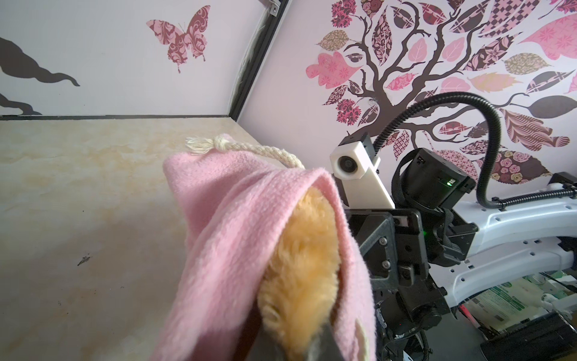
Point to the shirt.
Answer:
[224, 238]

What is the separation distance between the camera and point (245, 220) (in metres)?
0.071

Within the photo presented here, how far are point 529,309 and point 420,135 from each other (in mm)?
580

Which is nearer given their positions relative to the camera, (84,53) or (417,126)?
(84,53)

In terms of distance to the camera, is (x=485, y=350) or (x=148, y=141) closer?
(x=148, y=141)

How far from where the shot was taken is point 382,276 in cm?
18.8

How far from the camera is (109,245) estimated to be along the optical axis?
0.287 m

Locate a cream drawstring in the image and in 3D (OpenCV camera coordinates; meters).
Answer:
(249, 146), at (-0.027, -0.015, 0.129)

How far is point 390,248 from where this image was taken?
194 mm

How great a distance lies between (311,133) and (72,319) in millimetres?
689

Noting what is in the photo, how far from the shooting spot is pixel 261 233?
0.223ft

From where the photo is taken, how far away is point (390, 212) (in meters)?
0.212

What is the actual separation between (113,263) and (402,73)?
0.771 meters

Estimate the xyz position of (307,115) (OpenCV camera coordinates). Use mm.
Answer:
(60, -195, 756)

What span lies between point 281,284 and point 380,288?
0.163 metres

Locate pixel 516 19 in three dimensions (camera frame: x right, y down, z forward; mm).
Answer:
(544, -344, 484)

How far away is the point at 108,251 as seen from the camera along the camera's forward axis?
0.281 metres

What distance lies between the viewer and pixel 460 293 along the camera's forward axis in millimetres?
353

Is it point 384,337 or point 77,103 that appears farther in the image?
point 77,103
